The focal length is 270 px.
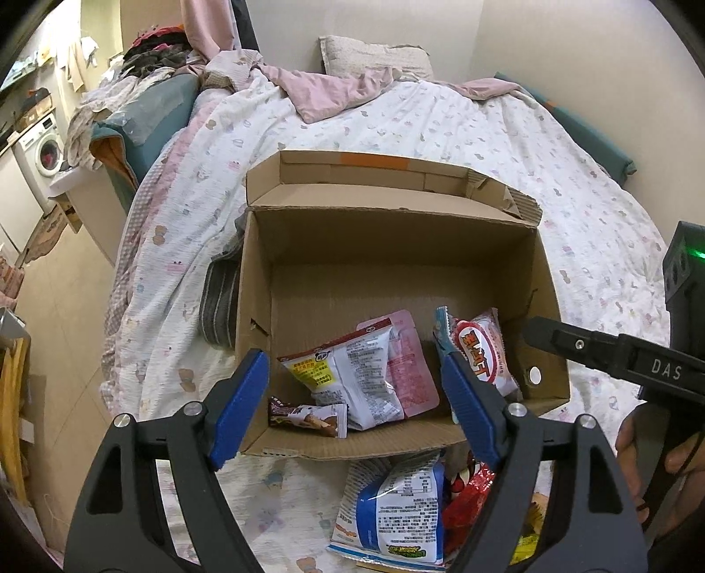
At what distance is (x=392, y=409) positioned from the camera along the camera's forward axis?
22.1 cm

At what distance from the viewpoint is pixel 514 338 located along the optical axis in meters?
0.271

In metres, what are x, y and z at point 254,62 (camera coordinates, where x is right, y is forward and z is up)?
(-0.321, 0.618, 0.714)

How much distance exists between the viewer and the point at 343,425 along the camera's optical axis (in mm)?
196

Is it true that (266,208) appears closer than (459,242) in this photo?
Yes

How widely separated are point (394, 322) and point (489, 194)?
0.221 metres

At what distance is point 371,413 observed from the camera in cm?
20.9

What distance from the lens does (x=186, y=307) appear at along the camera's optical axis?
0.936ft

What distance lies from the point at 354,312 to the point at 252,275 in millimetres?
121

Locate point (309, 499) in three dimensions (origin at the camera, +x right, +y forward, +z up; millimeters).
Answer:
(-40, 185, -194)

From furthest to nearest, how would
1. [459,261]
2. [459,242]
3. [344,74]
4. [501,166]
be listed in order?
[344,74]
[501,166]
[459,261]
[459,242]

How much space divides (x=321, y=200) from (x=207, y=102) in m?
0.542

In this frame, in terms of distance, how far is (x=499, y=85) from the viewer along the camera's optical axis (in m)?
0.826

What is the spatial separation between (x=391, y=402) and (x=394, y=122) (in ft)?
2.082

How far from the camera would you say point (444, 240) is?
261mm

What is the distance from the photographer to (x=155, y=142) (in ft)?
1.074

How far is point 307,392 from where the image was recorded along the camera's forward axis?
0.244 m

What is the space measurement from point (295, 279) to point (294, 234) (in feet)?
0.222

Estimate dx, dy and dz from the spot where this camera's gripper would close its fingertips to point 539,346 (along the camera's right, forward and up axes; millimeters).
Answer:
(110, 1, -3)

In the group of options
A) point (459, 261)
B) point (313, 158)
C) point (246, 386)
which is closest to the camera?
point (246, 386)

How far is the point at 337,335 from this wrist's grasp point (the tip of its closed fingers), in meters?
0.147

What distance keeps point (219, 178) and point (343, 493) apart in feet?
1.489

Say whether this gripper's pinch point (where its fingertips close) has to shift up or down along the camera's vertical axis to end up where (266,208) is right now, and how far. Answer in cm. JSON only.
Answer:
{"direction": "up", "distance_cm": 9.4}

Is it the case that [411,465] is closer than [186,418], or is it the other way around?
[186,418]

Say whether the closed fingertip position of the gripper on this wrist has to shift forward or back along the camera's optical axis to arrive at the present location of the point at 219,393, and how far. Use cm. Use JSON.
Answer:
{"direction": "back", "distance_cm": 5.2}

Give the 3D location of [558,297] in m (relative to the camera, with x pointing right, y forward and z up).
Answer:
(0.316, 0.335, -0.023)

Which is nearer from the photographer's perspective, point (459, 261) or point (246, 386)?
point (246, 386)
